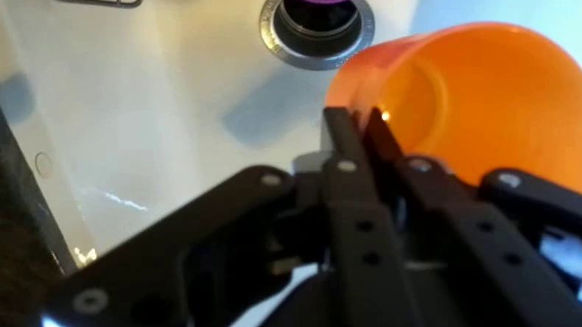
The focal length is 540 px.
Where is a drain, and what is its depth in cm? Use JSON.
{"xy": [314, 34], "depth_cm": 55.6}
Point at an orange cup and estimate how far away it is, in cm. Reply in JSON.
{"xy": [510, 104], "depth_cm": 18.9}
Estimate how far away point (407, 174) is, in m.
0.126
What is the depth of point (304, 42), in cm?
56.5
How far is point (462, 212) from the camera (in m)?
0.102
